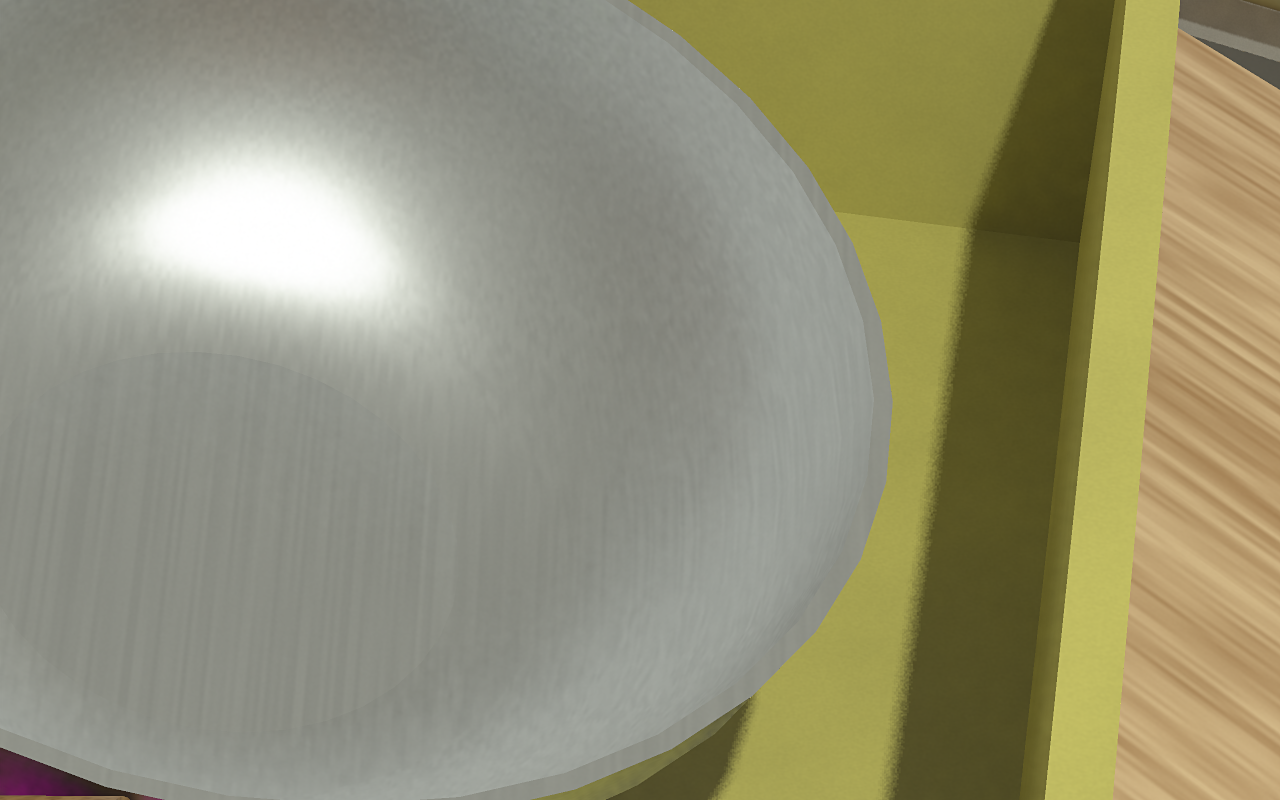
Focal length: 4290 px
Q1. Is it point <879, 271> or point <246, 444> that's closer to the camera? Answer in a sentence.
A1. That's point <246, 444>.

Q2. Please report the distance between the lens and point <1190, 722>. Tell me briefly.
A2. 75 cm, roughly.

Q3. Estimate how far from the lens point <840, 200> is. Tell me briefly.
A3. 86 cm, roughly.

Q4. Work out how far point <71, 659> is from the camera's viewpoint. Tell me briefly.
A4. 67 cm.

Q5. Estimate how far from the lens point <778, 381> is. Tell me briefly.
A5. 69 cm.

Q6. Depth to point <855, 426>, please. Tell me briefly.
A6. Maybe 66 cm.

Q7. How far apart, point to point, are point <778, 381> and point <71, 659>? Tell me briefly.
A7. Straight line: 12 cm.

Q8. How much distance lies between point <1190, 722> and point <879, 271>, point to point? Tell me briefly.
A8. Around 13 cm, point to point.

